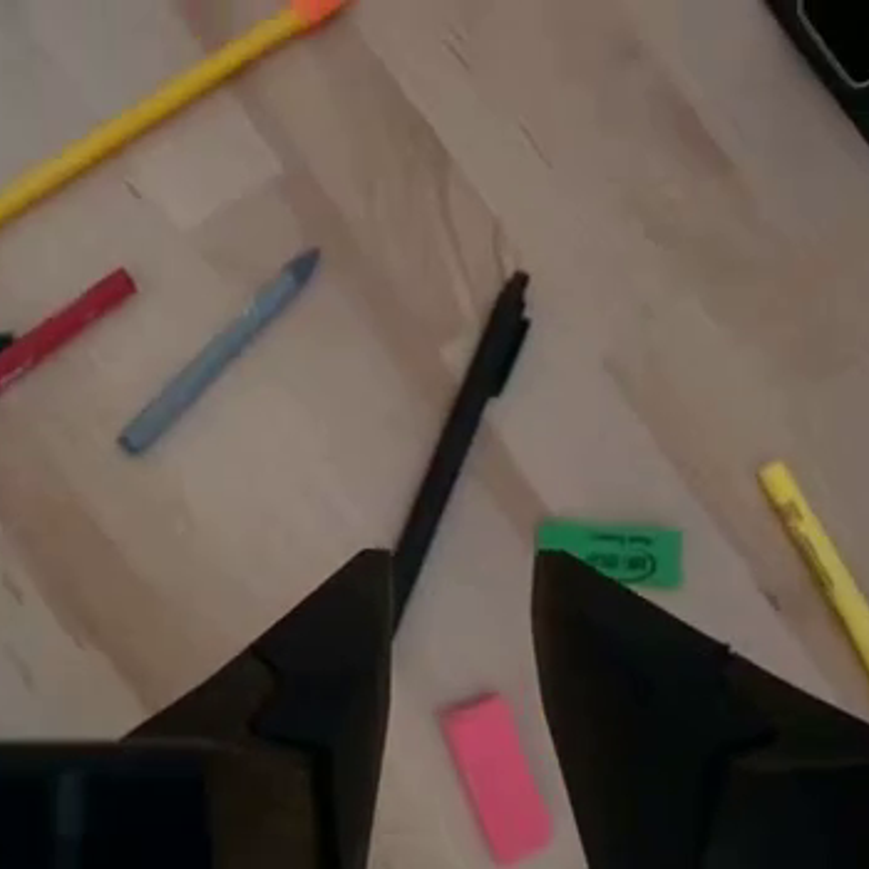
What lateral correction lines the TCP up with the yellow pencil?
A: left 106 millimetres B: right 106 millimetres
A
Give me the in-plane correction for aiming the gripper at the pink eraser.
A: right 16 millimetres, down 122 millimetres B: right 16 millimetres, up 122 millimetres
A
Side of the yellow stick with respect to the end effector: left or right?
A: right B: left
A
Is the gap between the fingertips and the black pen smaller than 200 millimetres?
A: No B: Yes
B
